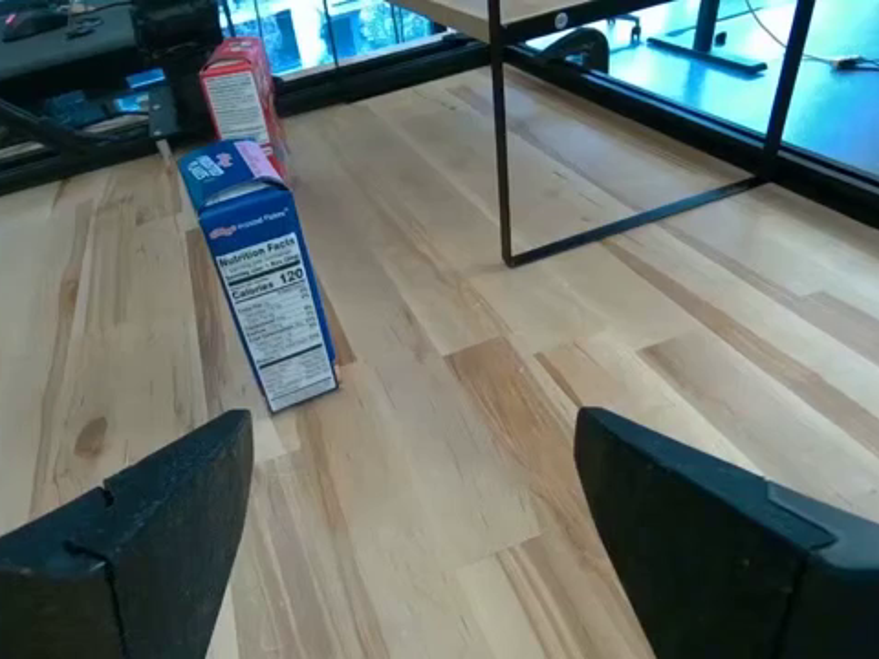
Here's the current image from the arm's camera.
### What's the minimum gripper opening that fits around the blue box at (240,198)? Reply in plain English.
About 0.040m across.

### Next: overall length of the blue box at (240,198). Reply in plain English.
I'd say 0.135m.

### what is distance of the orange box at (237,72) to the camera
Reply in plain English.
The depth is 0.434m.

